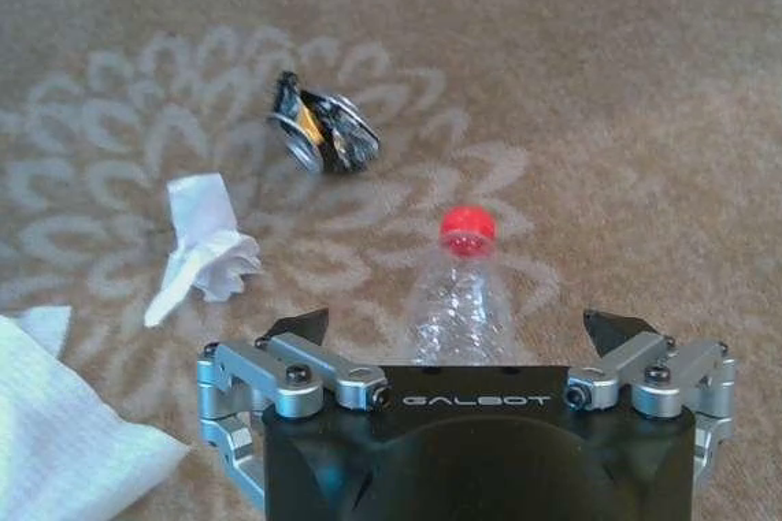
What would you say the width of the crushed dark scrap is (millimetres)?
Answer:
72 mm
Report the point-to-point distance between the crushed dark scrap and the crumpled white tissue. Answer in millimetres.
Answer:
102 mm
